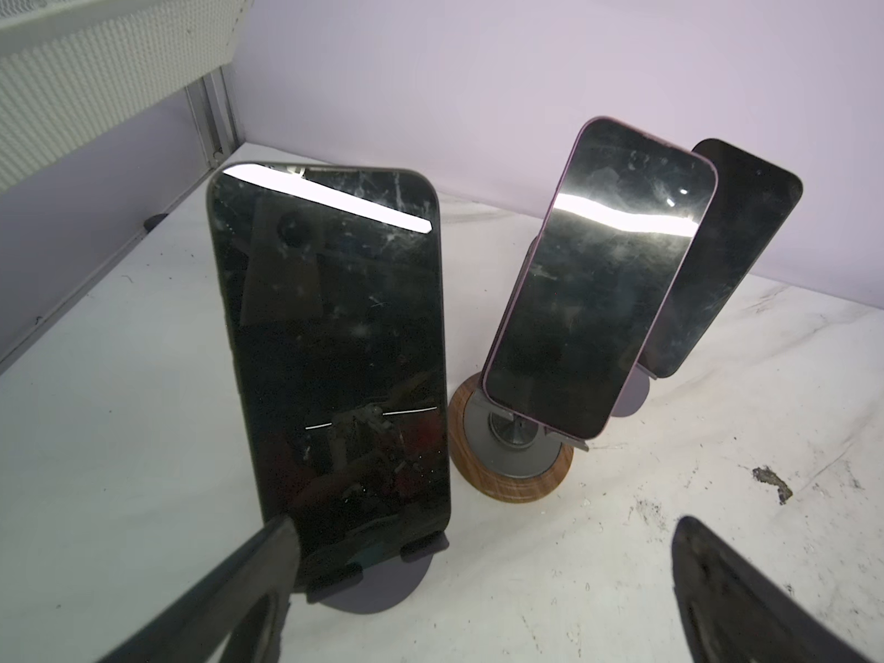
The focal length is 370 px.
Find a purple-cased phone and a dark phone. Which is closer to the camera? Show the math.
Purple-cased phone: pixel (593, 288), depth ≈ 19.1 cm
Dark phone: pixel (335, 355), depth ≈ 13.1 cm
Comparison: 13.1 < 19.1
Closer: dark phone
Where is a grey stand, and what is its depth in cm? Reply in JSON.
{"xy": [369, 594], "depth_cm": 19.4}
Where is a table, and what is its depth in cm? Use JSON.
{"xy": [772, 402], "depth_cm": 35.3}
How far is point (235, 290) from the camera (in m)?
0.114
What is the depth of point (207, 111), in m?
0.396
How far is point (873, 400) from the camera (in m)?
0.392
